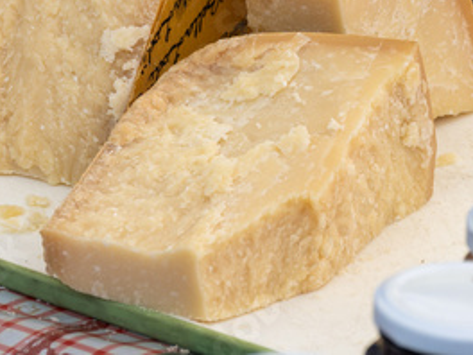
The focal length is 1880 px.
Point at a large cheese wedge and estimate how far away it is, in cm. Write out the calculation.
Location: (249, 174)
Edges: (49, 271), (425, 85)
Span in pixels = sqrt((425 - 49)**2 + (271 - 85)**2) = 419 px
Real span ~ 18.4 cm
Depth = focal length * real span / span in pixels = 1880 * 18.4 / 419 = 82.6 cm
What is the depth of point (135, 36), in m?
0.884
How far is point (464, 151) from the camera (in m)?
0.922
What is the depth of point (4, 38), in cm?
92.4
